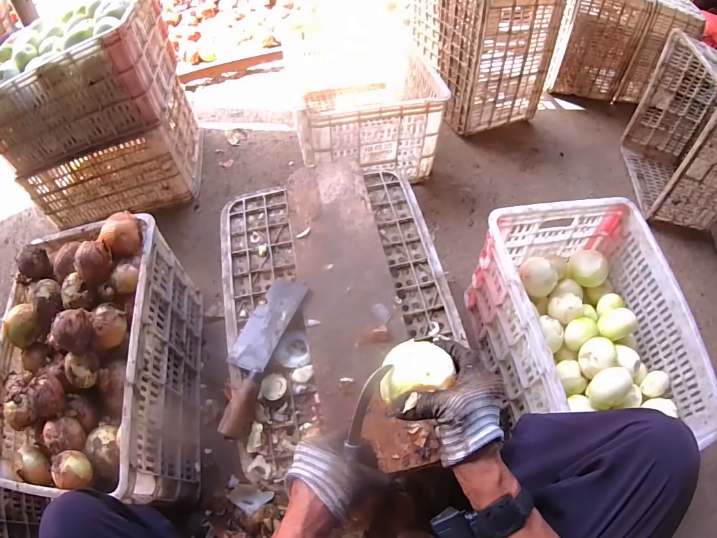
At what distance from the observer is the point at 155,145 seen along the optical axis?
93.3 centimetres

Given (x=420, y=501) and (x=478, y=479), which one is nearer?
(x=478, y=479)

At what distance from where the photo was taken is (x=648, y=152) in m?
1.182

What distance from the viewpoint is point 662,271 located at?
0.661 m

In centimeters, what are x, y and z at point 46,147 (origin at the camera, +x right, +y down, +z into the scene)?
(-79.2, -32.2, 81.8)

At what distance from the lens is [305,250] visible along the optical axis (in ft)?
2.187

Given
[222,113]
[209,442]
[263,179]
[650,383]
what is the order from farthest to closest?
[222,113] → [263,179] → [209,442] → [650,383]

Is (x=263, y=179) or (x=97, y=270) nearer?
(x=97, y=270)

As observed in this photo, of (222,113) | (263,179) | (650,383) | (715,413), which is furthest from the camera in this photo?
(222,113)

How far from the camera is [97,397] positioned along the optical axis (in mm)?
650

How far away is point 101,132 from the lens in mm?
843

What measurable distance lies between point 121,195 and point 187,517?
85.8 cm

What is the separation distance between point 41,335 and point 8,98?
0.562m

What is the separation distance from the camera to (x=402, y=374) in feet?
1.314

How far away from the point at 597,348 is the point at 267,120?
1157mm

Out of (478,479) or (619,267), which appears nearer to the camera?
(478,479)

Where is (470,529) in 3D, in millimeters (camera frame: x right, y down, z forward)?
(112, 252, 341)

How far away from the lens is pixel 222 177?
3.832 feet

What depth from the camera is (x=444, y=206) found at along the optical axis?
3.585 feet

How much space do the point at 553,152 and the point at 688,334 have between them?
76.7 centimetres

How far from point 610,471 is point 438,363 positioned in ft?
0.700

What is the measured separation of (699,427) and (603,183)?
844 mm

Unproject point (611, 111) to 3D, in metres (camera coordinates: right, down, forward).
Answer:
(1.012, -0.637, 1.370)
